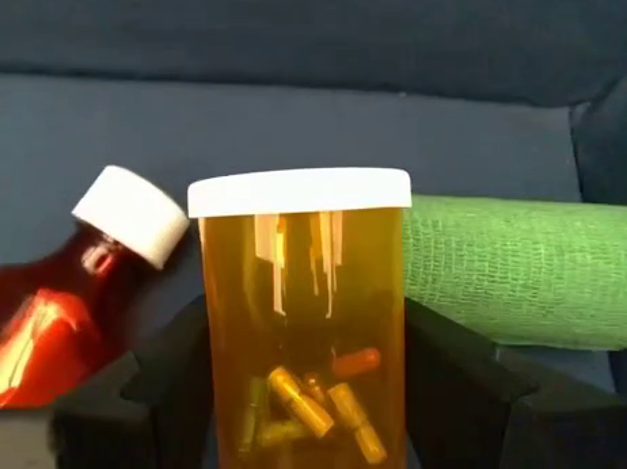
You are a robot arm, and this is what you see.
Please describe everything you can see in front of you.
An amber pill bottle with a white lid stands out in the centre, with several capsules visible inside, and dark gripper fingers are on either side of it. To the left is a shiny dark red bottle with a white cap, and to the right is a roll of textured green material. They're set against a dark blue-grey fabric surface.

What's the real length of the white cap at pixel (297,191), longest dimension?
42 mm, roughly.

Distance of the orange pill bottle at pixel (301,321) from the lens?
Roughly 79 mm from the viewpoint.

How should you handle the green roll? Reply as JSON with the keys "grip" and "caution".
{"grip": "close gently around the middle of the roll", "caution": "avoid squashing it or snagging its textured surface"}

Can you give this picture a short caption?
Pill bottle and medical supplies on dark fabric

